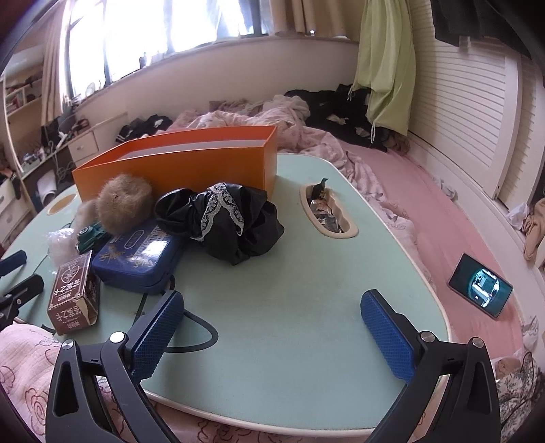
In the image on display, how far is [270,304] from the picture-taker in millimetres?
112

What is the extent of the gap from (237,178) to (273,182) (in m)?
0.07

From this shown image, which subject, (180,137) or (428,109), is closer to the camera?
(180,137)

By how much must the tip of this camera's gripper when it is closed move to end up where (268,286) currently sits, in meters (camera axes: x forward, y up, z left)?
(-0.008, 0.004, 0.004)

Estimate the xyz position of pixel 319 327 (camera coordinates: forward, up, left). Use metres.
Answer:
(0.100, -0.050, -0.024)

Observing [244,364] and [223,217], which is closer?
[244,364]

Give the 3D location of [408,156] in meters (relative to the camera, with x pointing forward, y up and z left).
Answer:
(0.780, 0.347, -0.628)

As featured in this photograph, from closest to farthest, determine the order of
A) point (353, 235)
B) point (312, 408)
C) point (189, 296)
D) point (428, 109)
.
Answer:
point (312, 408) → point (189, 296) → point (353, 235) → point (428, 109)

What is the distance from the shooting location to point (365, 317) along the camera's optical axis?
0.322 ft

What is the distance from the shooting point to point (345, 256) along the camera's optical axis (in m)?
0.14

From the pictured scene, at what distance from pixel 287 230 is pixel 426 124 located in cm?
89.7

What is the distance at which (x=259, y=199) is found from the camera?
0.13 metres

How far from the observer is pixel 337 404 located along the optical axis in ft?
0.22

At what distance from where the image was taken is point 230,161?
0.473 feet

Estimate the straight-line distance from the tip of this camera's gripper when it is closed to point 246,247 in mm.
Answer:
32

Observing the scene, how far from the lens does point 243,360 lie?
87 millimetres

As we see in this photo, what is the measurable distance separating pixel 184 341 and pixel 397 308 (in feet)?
0.40

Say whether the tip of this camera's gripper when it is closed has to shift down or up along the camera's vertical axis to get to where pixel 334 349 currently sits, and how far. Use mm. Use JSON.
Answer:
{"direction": "down", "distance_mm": 22}

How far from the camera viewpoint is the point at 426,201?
495 millimetres

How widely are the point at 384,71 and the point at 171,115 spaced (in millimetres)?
1336

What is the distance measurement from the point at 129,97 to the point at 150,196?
5.536 feet

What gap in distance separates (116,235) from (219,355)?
0.12 metres

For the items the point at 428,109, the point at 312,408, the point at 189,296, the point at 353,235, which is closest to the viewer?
the point at 312,408

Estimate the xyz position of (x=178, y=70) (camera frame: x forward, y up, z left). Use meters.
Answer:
(0.998, 1.087, 0.631)

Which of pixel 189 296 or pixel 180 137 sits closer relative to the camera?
pixel 189 296

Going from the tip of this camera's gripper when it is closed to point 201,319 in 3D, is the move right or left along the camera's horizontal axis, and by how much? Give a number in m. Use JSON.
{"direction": "left", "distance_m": 0.040}

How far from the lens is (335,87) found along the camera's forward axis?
3.440ft
